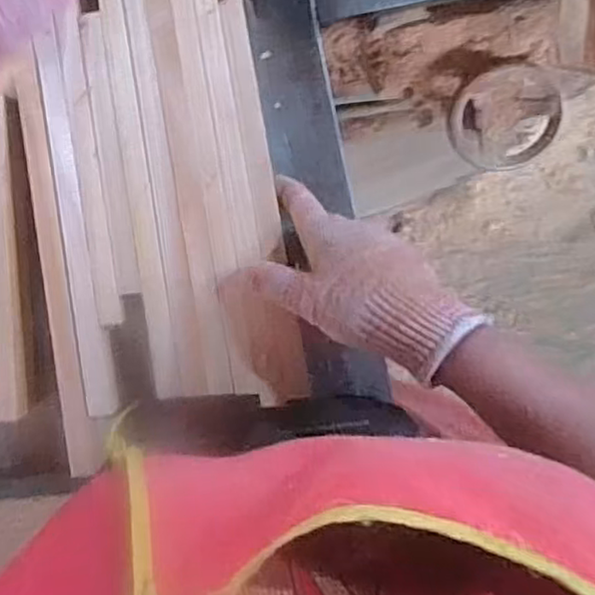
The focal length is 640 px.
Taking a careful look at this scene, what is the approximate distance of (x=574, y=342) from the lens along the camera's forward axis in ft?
4.94

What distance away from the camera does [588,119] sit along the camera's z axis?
143.6 cm

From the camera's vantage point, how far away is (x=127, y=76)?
1.540 ft

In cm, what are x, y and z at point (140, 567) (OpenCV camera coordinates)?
(-6.1, 9.6, 25.0)

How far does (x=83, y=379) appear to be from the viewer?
0.50 meters

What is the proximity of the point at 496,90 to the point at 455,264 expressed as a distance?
2.788 ft

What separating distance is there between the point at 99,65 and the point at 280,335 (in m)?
0.26

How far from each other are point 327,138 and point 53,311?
0.27m

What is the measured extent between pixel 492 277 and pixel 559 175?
250 millimetres

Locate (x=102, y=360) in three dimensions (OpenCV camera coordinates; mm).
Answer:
(-155, 48, 496)

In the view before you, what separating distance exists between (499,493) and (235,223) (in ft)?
0.90

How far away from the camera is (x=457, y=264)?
146.6 cm

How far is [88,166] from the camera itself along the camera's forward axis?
47.6 cm

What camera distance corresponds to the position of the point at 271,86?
20.82 inches

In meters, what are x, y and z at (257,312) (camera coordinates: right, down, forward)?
(-0.035, 0.008, 0.500)

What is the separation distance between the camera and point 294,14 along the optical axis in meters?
0.52

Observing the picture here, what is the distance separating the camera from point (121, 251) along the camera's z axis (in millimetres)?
487

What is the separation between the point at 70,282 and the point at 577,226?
121.4cm
